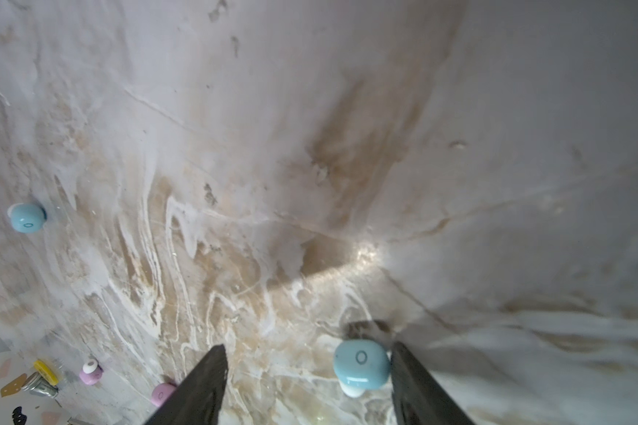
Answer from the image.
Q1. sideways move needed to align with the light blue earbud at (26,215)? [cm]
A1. left: 18.7 centimeters

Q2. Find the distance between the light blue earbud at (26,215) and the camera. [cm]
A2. approximately 16.1 centimeters

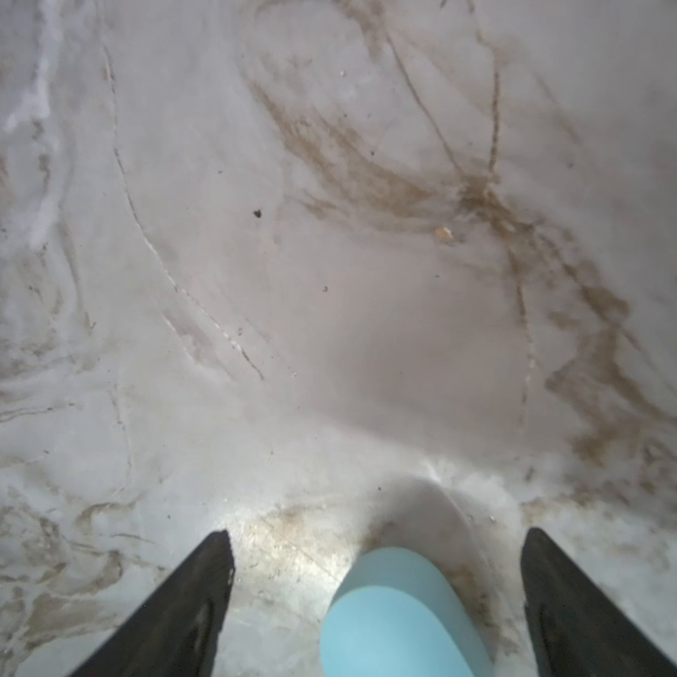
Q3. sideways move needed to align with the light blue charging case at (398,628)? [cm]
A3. right: 0.5 centimeters

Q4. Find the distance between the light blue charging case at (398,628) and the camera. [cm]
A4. approximately 10.1 centimeters

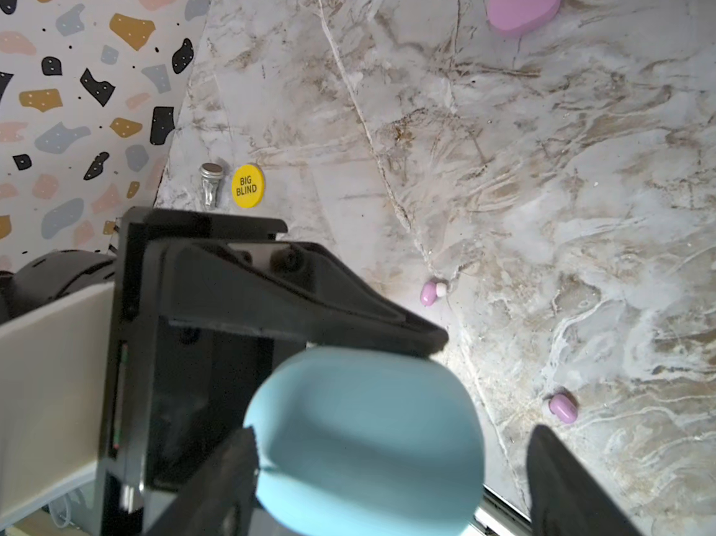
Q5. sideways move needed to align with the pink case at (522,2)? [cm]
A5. right: 10.5 centimeters

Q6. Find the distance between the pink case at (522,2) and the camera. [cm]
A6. approximately 34.5 centimeters

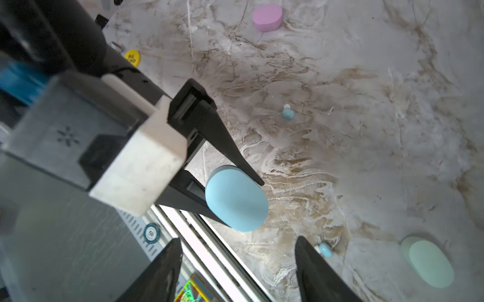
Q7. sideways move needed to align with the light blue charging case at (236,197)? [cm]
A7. left: 0.3 centimeters

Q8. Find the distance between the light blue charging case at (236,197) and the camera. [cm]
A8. approximately 13.9 centimeters

